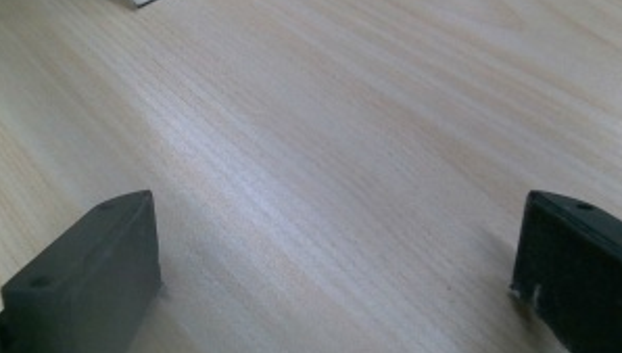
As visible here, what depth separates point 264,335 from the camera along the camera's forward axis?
0.096m

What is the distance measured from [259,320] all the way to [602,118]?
107 mm

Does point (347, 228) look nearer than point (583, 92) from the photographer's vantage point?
Yes

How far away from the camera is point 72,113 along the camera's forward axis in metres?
0.125

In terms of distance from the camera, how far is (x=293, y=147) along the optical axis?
121 millimetres

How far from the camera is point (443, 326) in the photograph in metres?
0.098

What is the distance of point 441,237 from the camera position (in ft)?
0.357

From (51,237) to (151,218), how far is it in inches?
1.46

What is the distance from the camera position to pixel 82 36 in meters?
0.140

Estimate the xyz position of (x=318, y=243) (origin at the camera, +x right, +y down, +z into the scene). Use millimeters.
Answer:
(2, 16, 107)

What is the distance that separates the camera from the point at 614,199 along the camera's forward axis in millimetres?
115

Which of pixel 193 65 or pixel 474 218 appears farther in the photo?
pixel 193 65

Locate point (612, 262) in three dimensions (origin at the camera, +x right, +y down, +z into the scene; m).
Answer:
(0.044, 0.012, 0.067)

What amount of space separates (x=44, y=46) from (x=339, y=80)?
0.299 ft

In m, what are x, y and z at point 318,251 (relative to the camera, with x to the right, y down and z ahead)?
(0.002, 0.018, 0.106)

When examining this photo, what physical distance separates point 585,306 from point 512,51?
0.297ft

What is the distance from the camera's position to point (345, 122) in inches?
4.92

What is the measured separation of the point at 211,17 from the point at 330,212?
0.254 ft

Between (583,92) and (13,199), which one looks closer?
(13,199)

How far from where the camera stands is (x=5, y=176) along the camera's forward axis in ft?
0.375
